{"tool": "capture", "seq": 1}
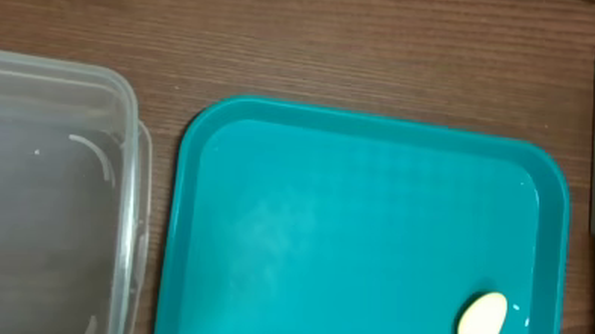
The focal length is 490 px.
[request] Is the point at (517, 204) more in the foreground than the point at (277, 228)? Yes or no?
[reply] No.
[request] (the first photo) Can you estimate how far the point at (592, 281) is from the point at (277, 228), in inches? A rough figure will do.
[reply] 11 in.
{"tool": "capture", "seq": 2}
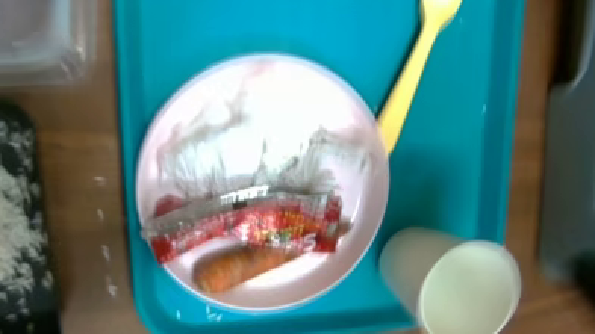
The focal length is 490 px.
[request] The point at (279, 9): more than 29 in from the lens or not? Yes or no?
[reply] No.
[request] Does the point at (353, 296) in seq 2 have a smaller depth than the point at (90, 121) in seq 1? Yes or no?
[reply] No.
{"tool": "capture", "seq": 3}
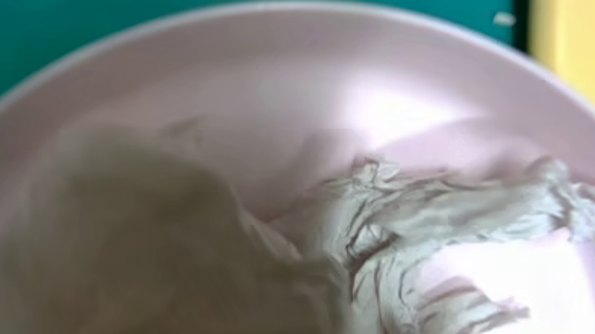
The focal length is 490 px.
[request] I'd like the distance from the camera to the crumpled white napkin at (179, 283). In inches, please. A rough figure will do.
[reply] 4 in.
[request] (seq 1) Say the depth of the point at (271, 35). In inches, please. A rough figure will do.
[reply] 15 in.
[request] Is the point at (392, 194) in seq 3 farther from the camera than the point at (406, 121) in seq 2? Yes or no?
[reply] No.
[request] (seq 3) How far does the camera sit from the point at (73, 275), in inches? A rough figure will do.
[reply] 4 in.
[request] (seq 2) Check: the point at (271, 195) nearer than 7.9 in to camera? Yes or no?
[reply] No.
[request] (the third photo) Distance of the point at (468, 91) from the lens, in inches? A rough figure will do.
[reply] 4 in.
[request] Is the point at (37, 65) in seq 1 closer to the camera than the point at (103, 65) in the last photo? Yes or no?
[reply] No.
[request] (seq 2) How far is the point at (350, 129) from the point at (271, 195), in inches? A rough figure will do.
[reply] 4 in.
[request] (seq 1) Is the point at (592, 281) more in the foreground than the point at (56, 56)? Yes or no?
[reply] No.
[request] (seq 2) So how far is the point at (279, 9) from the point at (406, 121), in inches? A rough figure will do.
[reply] 5 in.
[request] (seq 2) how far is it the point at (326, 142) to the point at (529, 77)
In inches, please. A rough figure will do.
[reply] 7 in.
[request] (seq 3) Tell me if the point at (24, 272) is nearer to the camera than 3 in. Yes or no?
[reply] No.
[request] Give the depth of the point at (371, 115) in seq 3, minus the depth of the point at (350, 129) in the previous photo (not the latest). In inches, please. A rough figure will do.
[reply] -11 in.
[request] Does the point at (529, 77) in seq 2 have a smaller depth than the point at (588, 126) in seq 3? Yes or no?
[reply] No.
